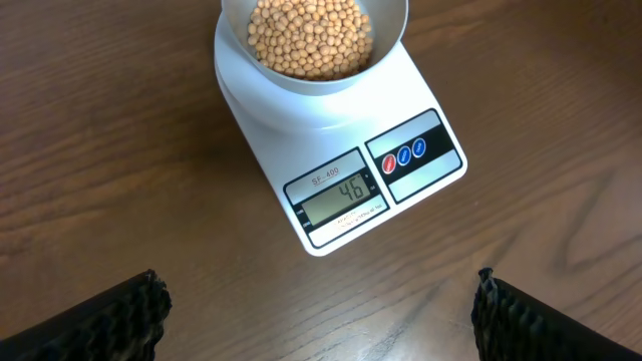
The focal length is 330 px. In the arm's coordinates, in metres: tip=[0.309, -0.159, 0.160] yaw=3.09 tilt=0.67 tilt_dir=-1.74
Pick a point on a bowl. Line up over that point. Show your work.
Bowl: at (393, 21)
Where the gripper would land: (303, 266)
Offset right in the picture ≈ 0.057 m
Offset up in the picture ≈ 0.166 m
Picture right, in the arm's axes = (cos(yaw), sin(yaw)) = (cos(3.09), sin(3.09)) = (-0.999, 0.052)
Picture up, in the arm's axes = (-sin(yaw), cos(yaw)) = (-0.052, -0.999)
Move = offset right · picture right + offset up · picture up = 0.057 · (-0.999, 0.052) + 0.166 · (-0.052, -0.999) = (-0.066, -0.163) m
Target = tip + move = (0.309, -0.159) + (-0.066, -0.163) = (0.243, -0.322) m
Length of the move = √((-0.066)² + (-0.163)²) = 0.176 m
Lined up to begin with (within 0.02 m)? 0.176 ≥ 0.02, so no
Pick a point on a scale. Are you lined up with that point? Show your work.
Scale: at (355, 146)
Where the gripper would land: (303, 266)
Offset right in the picture ≈ 0.038 m
Offset up in the picture ≈ 0.092 m
Picture right, in the arm's axes = (cos(yaw), sin(yaw)) = (cos(3.09), sin(3.09)) = (-0.999, 0.052)
Picture up, in the arm's axes = (-sin(yaw), cos(yaw)) = (-0.052, -0.999)
Move = offset right · picture right + offset up · picture up = 0.038 · (-0.999, 0.052) + 0.092 · (-0.052, -0.999) = (-0.043, -0.090) m
Target = tip + move = (0.309, -0.159) + (-0.043, -0.090) = (0.266, -0.249) m
Length of the move = √((-0.043)² + (-0.090)²) = 0.100 m
Lined up (within 0.02 m)? 0.100 ≥ 0.02, so no
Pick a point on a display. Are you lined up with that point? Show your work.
Display: at (348, 192)
Where the gripper would land: (303, 266)
Offset right in the picture ≈ 0.034 m
Offset up in the picture ≈ 0.057 m
Picture right, in the arm's axes = (cos(yaw), sin(yaw)) = (cos(3.09), sin(3.09)) = (-0.999, 0.052)
Picture up, in the arm's axes = (-sin(yaw), cos(yaw)) = (-0.052, -0.999)
Move = offset right · picture right + offset up · picture up = 0.034 · (-0.999, 0.052) + 0.057 · (-0.052, -0.999) = (-0.037, -0.055) m
Target = tip + move = (0.309, -0.159) + (-0.037, -0.055) = (0.272, -0.214) m
Length of the move = √((-0.037)² + (-0.055)²) = 0.066 m
Lined up (within 0.02 m)? 0.066 ≥ 0.02, so no
